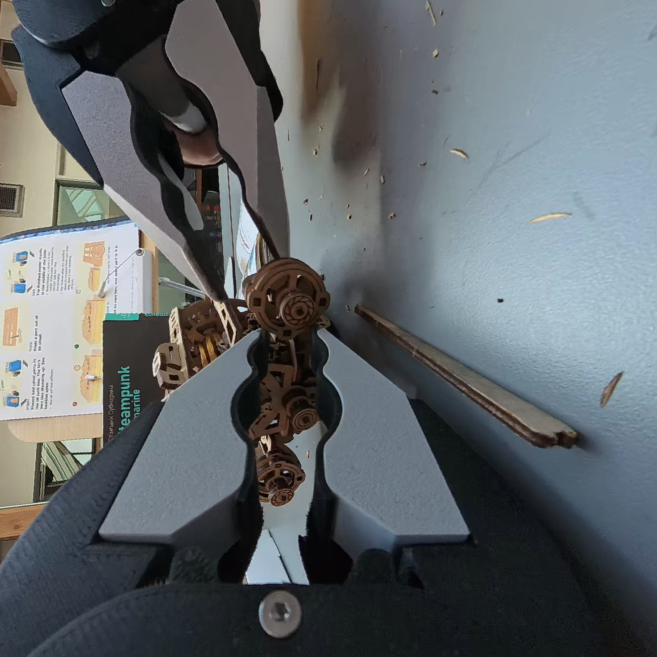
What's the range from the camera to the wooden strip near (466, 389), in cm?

8.7 centimeters from the camera.

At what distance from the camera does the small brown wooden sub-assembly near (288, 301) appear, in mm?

Maybe 129 millimeters.

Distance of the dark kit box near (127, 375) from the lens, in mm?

The camera is 393 millimeters from the dark kit box near (127, 375).

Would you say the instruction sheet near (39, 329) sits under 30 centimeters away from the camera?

No.

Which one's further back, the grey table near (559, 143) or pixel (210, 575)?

The grey table near (559, 143) is deeper.

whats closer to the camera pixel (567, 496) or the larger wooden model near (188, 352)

Pixel (567, 496) is closer.

